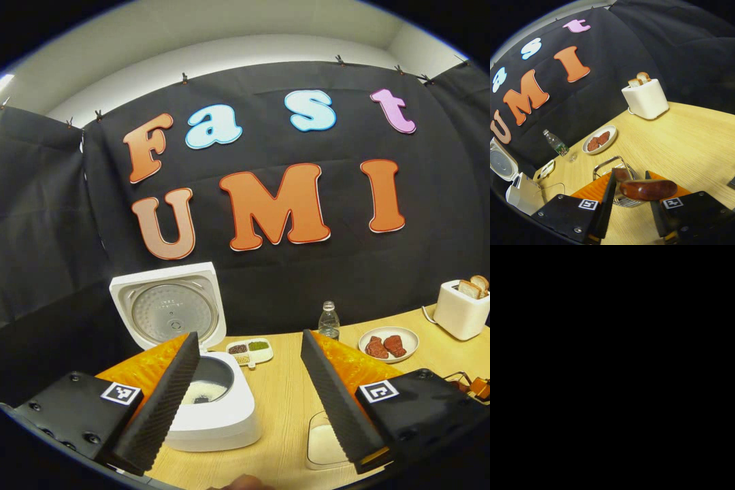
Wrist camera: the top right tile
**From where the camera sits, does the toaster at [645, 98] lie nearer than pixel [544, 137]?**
Yes

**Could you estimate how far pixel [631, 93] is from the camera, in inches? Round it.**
Around 16 inches

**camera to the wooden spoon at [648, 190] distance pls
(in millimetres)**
Around 68 millimetres

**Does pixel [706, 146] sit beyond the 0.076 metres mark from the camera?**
Yes

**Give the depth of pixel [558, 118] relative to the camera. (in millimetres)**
Around 660 millimetres

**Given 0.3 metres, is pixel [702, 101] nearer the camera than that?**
No

